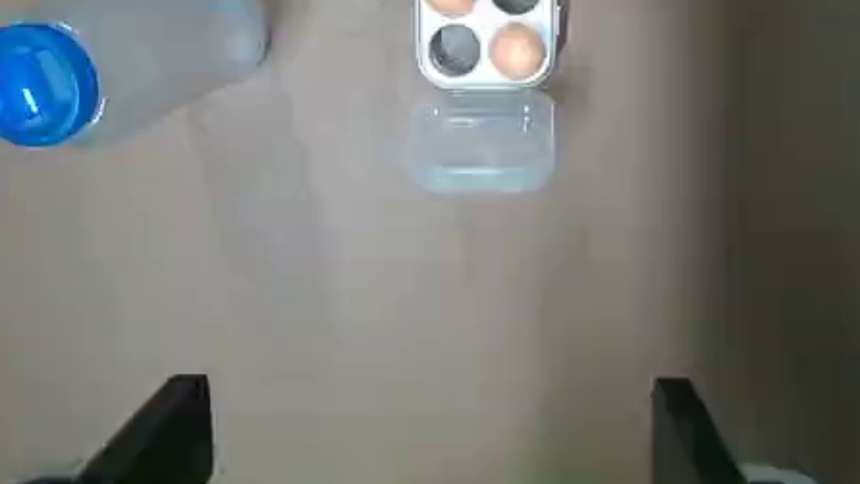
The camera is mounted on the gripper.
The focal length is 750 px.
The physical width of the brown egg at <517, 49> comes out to 40 millimetres.
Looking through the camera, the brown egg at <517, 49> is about 550 millimetres away.
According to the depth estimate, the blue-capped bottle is 380 millimetres from the camera.
